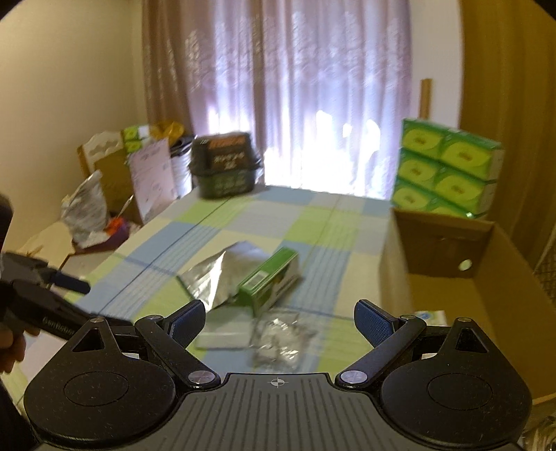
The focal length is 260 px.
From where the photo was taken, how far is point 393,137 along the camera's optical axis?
4.247ft

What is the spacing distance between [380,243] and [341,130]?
1.089 metres

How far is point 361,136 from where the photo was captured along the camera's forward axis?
1.367 meters

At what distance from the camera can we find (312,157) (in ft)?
5.032

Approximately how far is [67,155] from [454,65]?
202.5cm

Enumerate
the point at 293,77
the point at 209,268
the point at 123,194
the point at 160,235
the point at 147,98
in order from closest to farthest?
the point at 209,268, the point at 160,235, the point at 123,194, the point at 293,77, the point at 147,98

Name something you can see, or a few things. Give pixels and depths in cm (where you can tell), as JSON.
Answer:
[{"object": "open cardboard box", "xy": [448, 250], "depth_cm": 38.5}, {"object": "black food tub", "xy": [224, 167], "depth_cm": 65.9}, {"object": "clear plastic wrapper", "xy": [281, 342]}, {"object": "green carton", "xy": [269, 279], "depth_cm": 36.6}, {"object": "white flat case", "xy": [224, 338], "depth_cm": 33.9}, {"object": "silver foil pouch", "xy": [212, 274], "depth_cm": 37.1}]

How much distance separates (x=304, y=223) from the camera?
0.601 meters

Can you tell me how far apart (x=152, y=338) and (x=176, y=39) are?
197.6cm

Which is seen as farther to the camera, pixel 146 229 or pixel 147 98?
pixel 147 98

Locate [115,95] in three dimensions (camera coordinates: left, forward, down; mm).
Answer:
(1205, 1440, -1082)

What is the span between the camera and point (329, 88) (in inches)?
50.44

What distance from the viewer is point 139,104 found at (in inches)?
64.24

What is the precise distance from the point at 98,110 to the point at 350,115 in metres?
1.703

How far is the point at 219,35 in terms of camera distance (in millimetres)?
1214

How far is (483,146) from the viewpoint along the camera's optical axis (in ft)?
1.242

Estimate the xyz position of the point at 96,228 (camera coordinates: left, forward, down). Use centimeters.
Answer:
(85.0, 100.7, -5.7)

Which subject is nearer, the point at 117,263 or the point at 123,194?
the point at 117,263
